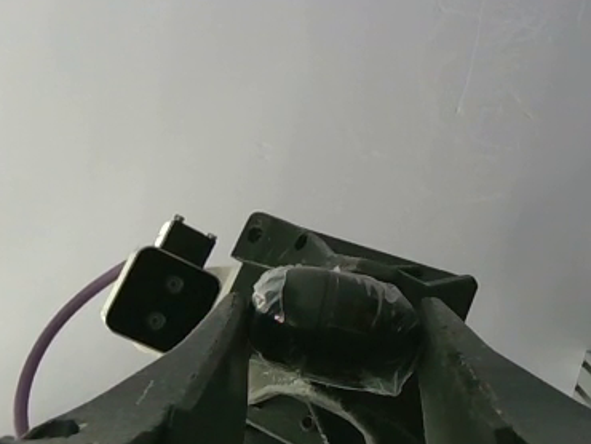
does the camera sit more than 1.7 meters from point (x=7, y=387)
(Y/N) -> N
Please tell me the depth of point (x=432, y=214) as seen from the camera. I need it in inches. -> 26.6 inches
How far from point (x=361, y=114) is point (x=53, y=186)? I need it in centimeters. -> 34.6 centimeters
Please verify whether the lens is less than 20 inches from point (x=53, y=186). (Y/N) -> N
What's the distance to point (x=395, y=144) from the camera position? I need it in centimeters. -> 66.7 centimeters
